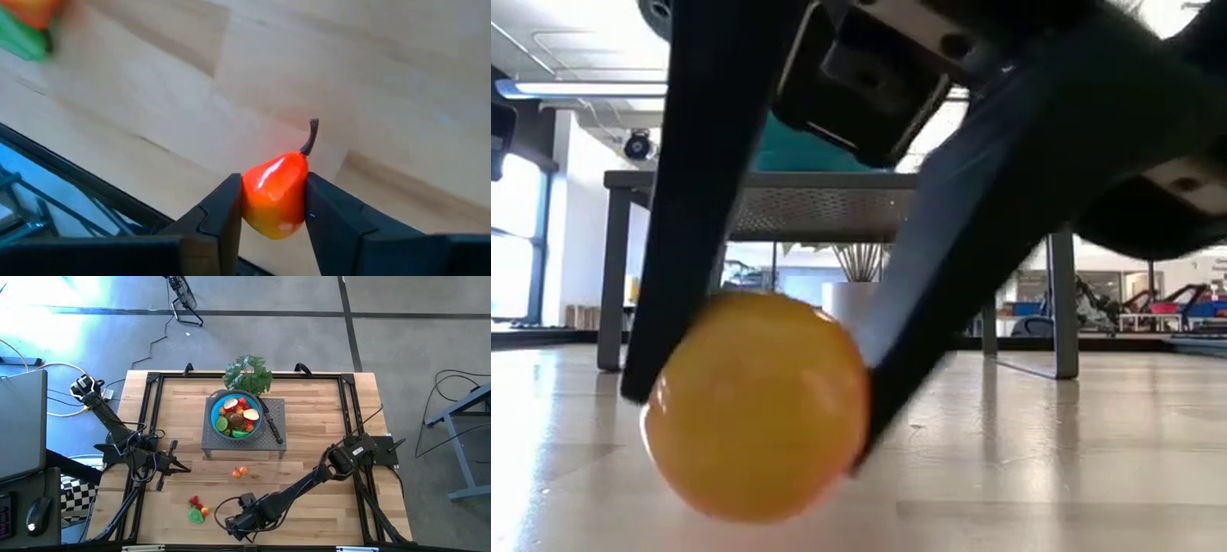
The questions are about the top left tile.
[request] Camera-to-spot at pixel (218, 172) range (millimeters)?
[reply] 137 mm
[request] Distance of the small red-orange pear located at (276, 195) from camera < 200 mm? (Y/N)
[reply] Y
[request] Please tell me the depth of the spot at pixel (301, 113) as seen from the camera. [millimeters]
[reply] 108 mm
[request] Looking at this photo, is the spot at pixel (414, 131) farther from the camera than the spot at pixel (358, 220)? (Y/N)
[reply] Y
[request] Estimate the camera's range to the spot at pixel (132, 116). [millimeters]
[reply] 146 mm
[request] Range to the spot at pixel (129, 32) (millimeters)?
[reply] 127 mm
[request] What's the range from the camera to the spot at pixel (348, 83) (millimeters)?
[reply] 96 mm
